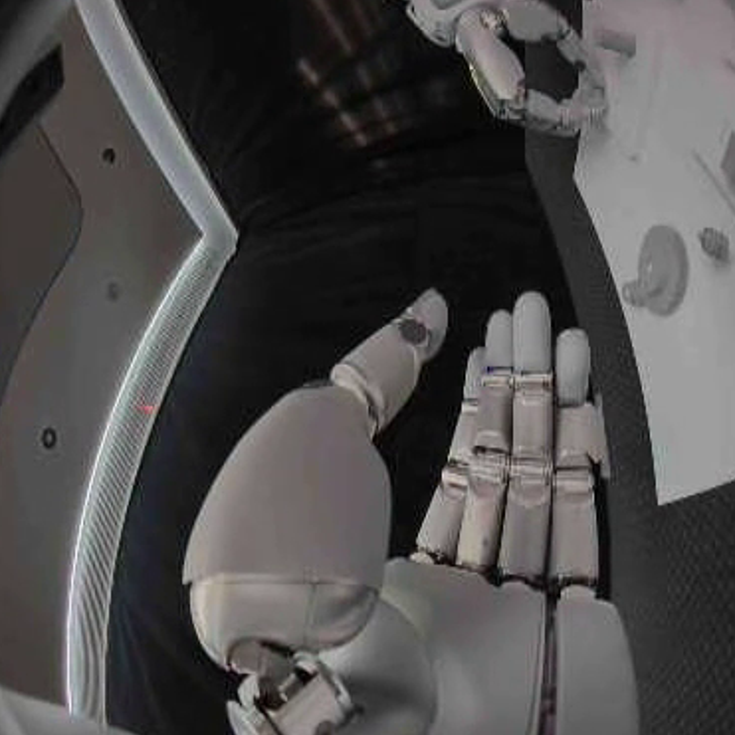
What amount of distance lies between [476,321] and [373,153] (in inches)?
31.81

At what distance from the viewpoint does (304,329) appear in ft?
3.40

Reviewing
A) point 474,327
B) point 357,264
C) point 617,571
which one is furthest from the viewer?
point 357,264

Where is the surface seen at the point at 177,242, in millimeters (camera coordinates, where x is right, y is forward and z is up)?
(-1106, 1340, 599)

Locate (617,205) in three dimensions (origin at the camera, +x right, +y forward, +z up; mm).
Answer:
(245, 186, 144)

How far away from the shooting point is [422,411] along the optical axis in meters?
0.73

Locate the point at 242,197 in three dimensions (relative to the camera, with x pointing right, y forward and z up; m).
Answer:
(-0.727, 1.404, 0.793)

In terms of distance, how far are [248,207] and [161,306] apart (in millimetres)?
655

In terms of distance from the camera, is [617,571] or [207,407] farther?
[207,407]

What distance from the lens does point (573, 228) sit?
30.1 cm

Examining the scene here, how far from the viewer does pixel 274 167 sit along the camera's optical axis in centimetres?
124.7

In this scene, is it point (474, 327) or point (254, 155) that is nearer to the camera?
point (474, 327)

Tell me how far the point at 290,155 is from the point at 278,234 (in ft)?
1.15

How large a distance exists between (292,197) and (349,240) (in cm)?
48.8

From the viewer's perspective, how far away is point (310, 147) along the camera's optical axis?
114.6 centimetres

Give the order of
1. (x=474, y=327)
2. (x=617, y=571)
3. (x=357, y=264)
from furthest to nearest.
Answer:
(x=357, y=264) → (x=474, y=327) → (x=617, y=571)

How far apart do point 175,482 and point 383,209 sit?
1325 millimetres

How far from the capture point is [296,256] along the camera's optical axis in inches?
49.46

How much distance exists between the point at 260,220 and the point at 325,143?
59.5 cm

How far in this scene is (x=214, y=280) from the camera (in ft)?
4.74

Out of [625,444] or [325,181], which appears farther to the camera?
[325,181]

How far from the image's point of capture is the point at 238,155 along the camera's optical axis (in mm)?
1218

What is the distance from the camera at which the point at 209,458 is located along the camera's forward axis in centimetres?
96.4
